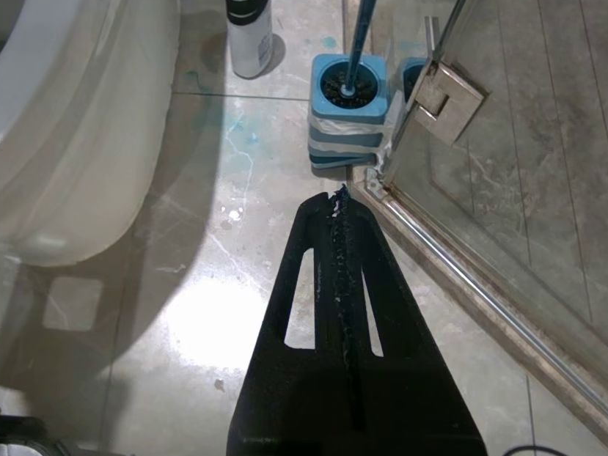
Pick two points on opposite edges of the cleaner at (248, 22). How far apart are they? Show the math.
True size ≈ 7.2 cm
Edges: (227, 24), (271, 21)
Apparent size = √((271 − 227)² + (24 − 21)²) = 44 px
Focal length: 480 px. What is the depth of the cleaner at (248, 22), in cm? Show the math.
Depth = focal length × true size / apparent size = 480 × 7.2 / 44 = 78.5 cm
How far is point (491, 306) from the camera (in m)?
0.646
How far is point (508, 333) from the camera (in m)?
0.635
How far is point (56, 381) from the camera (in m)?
0.668
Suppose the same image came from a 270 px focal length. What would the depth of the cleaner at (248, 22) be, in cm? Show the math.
Depth = focal length × true size / apparent size = 270 × 7.2 / 44 = 44.2 cm
